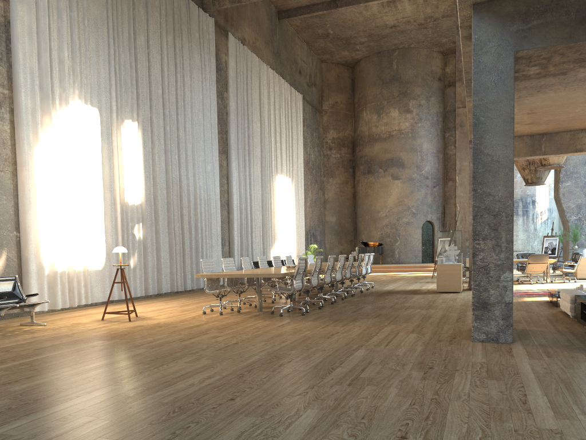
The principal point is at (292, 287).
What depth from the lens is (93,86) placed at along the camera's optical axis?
1120cm

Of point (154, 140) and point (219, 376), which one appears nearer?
point (219, 376)

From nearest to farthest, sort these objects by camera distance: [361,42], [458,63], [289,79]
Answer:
[458,63] < [289,79] < [361,42]

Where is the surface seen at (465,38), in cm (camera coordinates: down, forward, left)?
(-328, 661, -227)

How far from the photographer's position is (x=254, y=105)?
756 inches

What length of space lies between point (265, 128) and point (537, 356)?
17.0 metres

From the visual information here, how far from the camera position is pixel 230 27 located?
17692 mm

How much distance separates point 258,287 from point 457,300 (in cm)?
433

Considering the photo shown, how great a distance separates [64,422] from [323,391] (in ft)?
6.20

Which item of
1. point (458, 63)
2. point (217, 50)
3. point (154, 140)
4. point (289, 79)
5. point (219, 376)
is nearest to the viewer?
point (219, 376)

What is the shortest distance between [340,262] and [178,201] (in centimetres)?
557

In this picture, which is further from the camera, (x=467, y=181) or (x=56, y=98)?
(x=467, y=181)

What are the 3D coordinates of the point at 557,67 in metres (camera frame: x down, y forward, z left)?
(-2.67, 6.09, -3.20)

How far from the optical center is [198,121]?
1534cm

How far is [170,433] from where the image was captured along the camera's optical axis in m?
3.13

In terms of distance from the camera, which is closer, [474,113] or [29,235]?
[474,113]

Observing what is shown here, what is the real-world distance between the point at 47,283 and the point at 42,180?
80.0 inches

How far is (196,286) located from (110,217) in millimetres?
4192

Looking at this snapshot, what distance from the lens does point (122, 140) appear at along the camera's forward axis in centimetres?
1214

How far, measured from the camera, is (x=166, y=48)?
545 inches

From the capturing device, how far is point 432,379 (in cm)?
428

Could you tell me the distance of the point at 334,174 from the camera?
28.5 m

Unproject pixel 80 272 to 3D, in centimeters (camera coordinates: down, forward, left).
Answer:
(-34, 1083, 458)
